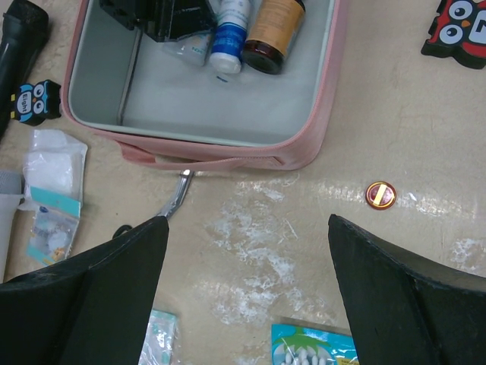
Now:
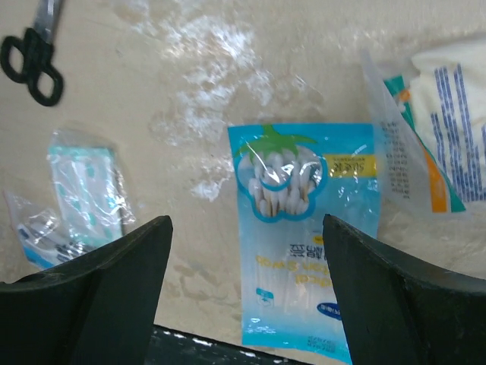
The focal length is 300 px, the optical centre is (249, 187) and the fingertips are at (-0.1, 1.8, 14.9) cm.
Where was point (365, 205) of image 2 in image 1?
out of view
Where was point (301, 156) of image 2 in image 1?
[320, 353]
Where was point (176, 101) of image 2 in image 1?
[235, 294]
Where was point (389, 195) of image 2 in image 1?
out of view
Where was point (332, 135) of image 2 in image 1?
[341, 343]
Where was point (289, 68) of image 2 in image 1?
[315, 291]
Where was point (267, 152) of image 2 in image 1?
[297, 347]
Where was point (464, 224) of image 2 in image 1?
out of view
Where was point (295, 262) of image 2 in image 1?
out of view
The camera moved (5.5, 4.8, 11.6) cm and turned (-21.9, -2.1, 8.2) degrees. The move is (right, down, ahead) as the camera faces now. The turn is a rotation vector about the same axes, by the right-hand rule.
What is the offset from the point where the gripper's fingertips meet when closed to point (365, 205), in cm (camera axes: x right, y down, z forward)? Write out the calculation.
Same point in image 1: out of view, so can't triangulate
Depth ≈ 17.7 cm
Right of the camera = (x − centre x) × depth / focal length = (365 − 249) × 17.7 / 300 = 6.8 cm
Down from the camera = (y − centre y) × depth / focal length = (205 − 187) × 17.7 / 300 = 1.1 cm
Offset = (right, down, depth) − fingertips = (6.8, 1.1, 17.7) − (-0.1, 1.8, 14.9) = (6.9, -0.7, 2.8) cm
Is that point where the fingertips would close? no
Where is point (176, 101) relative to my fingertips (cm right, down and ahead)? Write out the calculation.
Same point in image 1: (235, 294)
Lens distortion: small
Without the rotation = (235, 294) rotated by (21.9, 2.1, -8.2) degrees = (253, 176)
Disparity in x = 253 − 176 = 77 px
Pixels from centre = 253 − 249 = 4 px
Depth = (focal length × move right − pixels from centre × move ahead) / disparity = (300 × 5.5 − 4 × 11.6) / 77 = (1650 − 46.4) / 77 = 1603.6 / 77 = 20.8 cm
Right of the camera = (x − centre x) × depth / focal length = (176 − 249) × 20.8 / 300 = -5.1 cm
Down from the camera = (y − centre y) × depth / focal length = (101 − 187) × 20.8 / 300 = -6.0 cm
Offset = (right, down, depth) − fingertips = (-5.1, -6.0, 20.8) − (-0.1, 1.8, 14.9) = (-5.0, -7.8, 5.9) cm
Is that point where the fingertips would close? no
